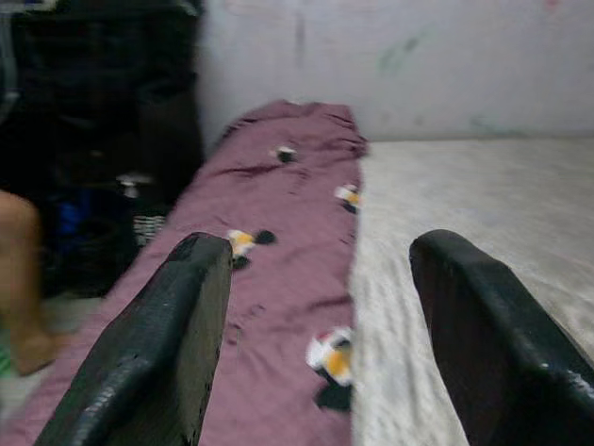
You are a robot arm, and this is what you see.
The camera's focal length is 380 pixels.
> Is point column 371, row 177 located more distant from the camera compared to point column 420, row 413?
yes
> How far off is point column 174, row 233 from whoever took this picture? I need it in cm.
85.2 centimetres
> Work out how far point column 371, row 177 is from point column 334, row 155. I need it in cm.
12.8 centimetres
> What's the z-distance of point column 338, row 404 from the camera? I need it in cm.
46.3 centimetres
> Please report the distance between the lens and point column 334, row 155. I need it in cm.
110.5 centimetres
